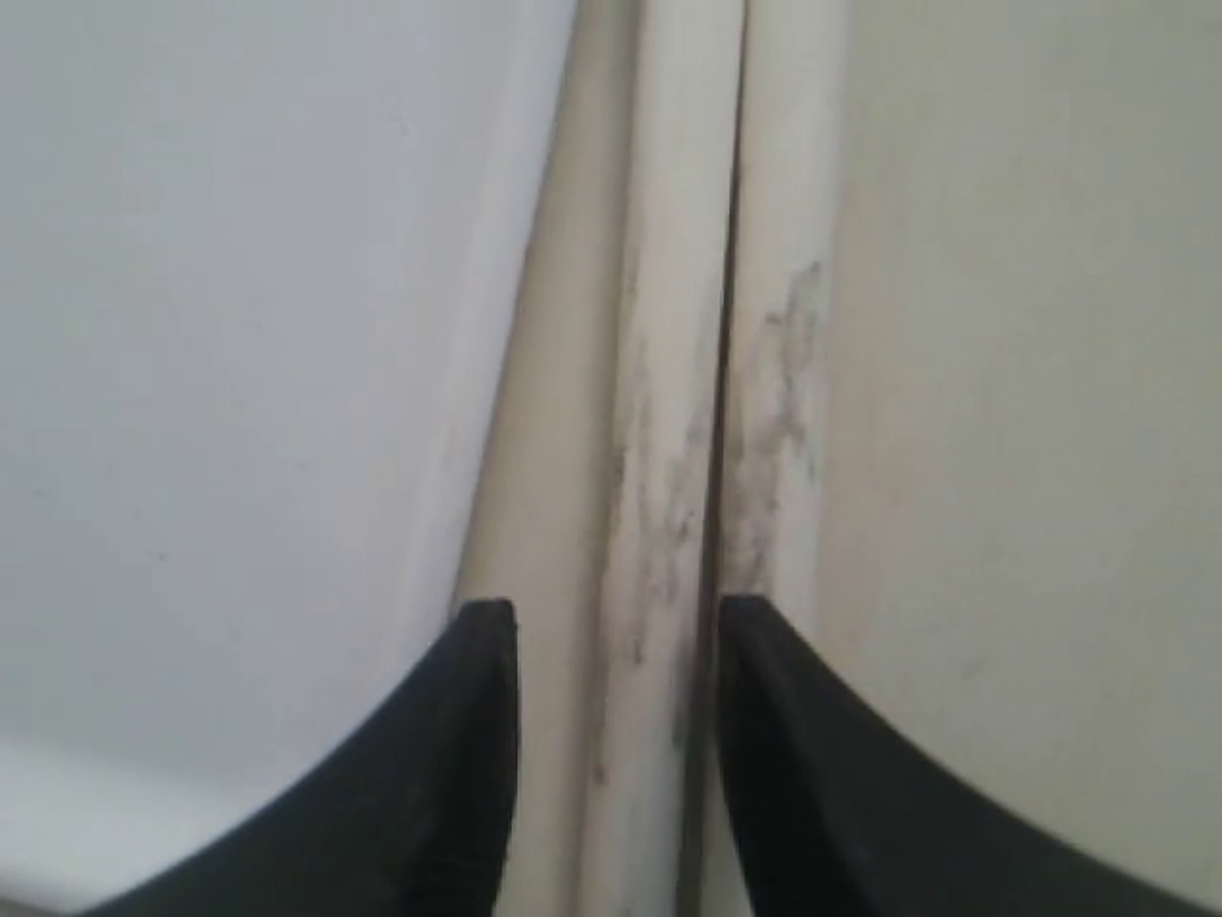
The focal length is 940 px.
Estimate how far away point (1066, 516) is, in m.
0.133
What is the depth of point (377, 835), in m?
0.068
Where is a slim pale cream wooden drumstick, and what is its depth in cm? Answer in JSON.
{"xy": [690, 48], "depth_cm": 12.2}
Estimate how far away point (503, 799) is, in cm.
10.6
